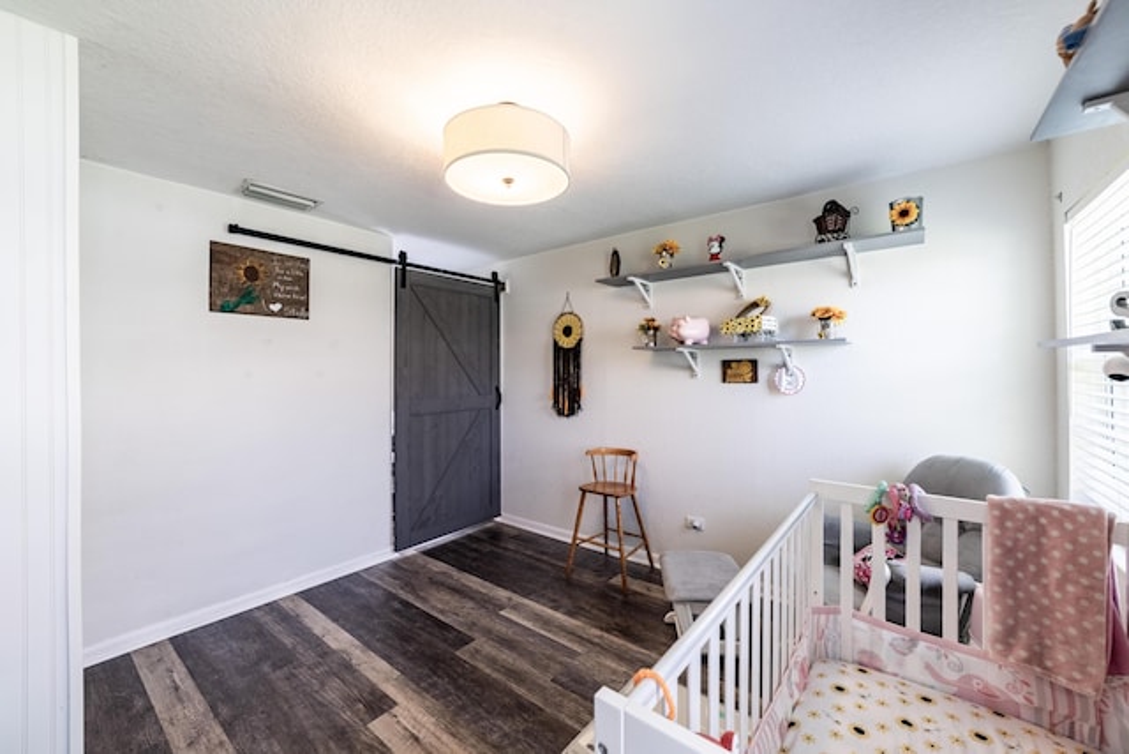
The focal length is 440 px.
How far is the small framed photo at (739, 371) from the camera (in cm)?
279.3
